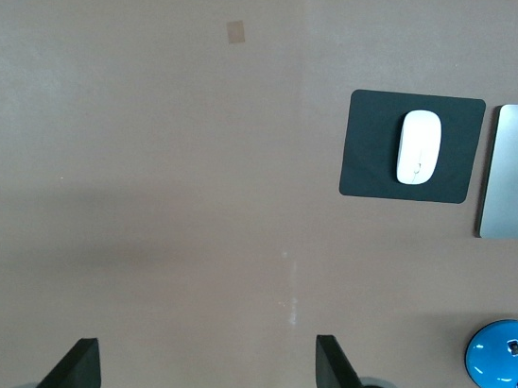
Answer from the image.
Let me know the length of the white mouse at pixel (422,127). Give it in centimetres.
11.1
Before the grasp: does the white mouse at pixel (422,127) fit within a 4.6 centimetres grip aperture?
no
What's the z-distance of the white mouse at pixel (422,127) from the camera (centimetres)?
54.0
